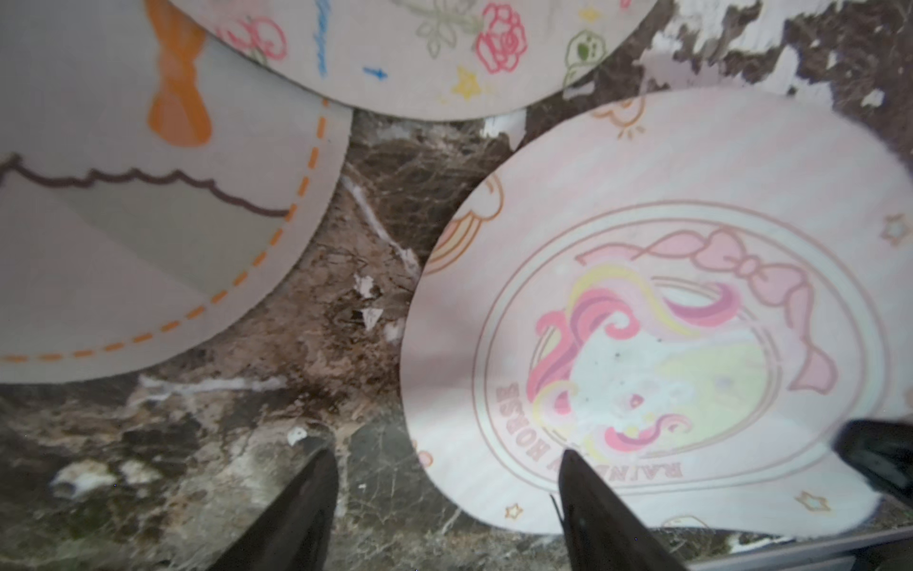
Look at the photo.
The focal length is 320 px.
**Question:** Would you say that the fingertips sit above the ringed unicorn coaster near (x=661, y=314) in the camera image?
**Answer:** No

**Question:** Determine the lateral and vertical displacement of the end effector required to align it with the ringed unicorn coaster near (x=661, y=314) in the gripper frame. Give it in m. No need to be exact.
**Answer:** Right 0.07 m and up 0.03 m

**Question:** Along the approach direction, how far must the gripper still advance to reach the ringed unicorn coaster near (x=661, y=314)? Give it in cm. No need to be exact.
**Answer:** 3 cm

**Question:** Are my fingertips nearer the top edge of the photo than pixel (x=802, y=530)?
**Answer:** Yes

